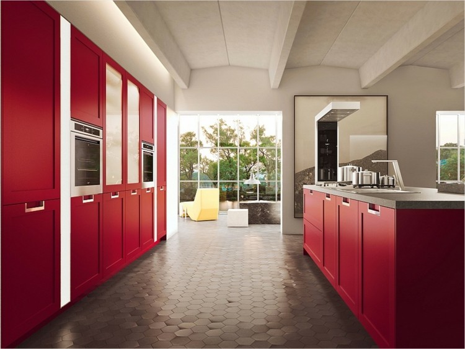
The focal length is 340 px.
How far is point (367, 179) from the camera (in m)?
3.479
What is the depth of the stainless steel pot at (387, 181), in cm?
343.8
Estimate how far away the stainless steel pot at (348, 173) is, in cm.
444.5
